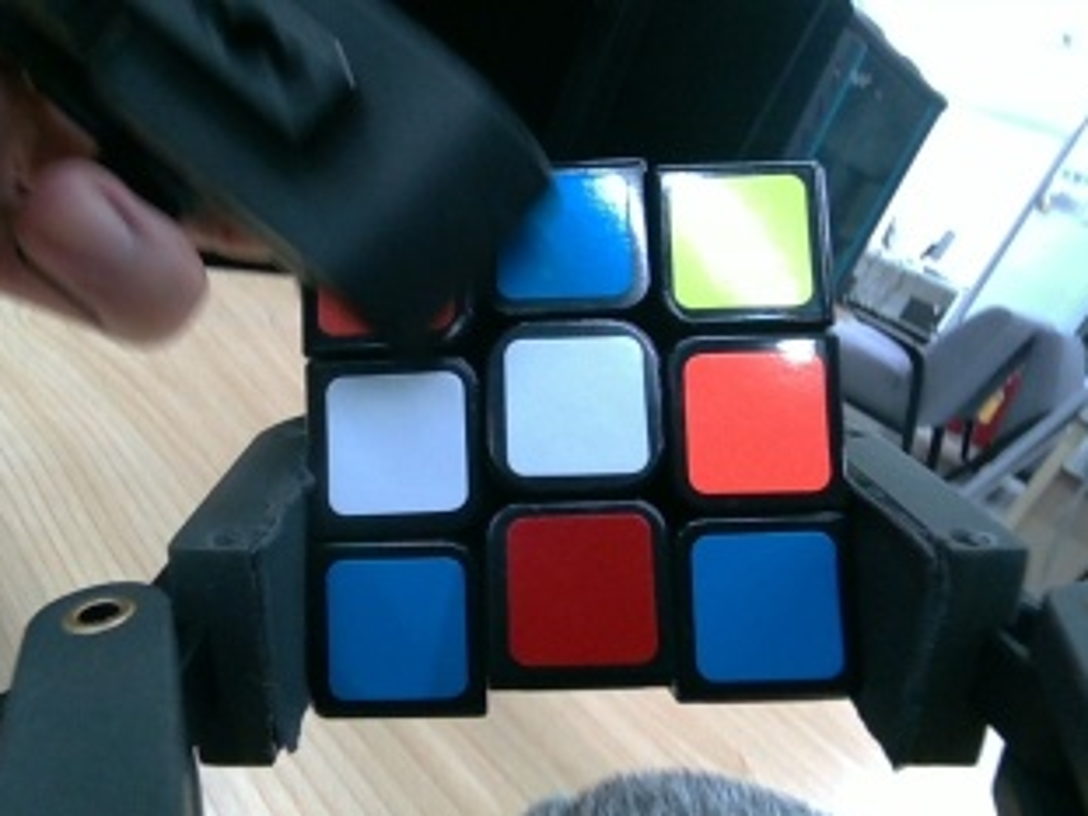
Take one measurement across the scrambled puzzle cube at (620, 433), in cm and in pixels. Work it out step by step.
Real size: about 5.5 cm
Endpoints: (314, 449), (838, 422)
Apparent size = sqrt((838 - 314)^2 + (449 - 422)^2) = 525 px
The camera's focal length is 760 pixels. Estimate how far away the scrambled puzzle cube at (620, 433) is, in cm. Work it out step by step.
Depth = focal length * real size / apparent size = 760 * 5.5 / 525 = 8.0 cm
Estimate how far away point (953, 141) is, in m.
3.79
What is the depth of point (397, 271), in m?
0.07
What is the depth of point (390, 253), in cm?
7.0
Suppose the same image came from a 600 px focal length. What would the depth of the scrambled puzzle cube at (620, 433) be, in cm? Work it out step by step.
Depth = focal length * real size / apparent size = 600 * 5.5 / 525 = 6.3 cm
